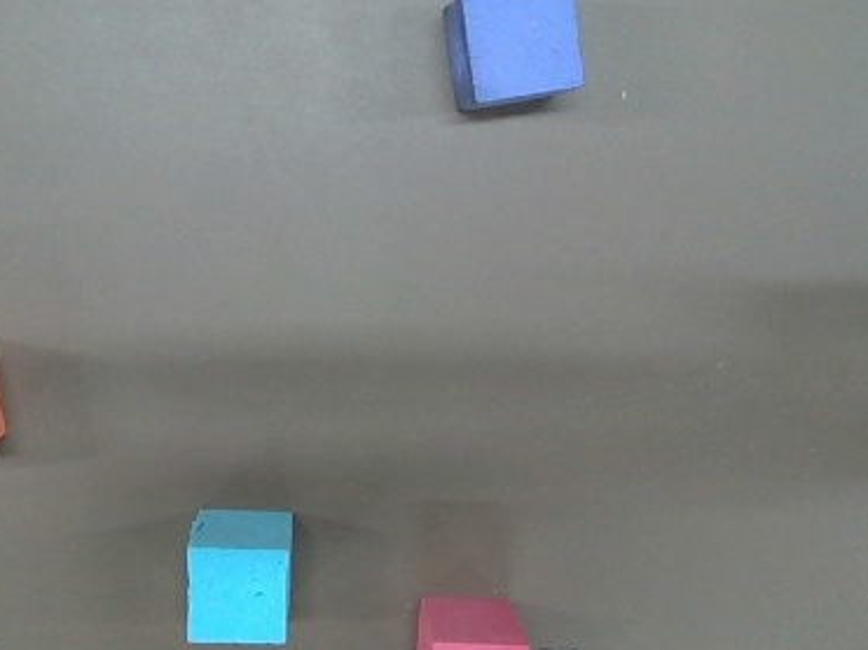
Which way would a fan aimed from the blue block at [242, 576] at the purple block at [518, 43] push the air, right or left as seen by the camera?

right

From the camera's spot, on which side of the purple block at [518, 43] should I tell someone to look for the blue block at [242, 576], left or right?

left

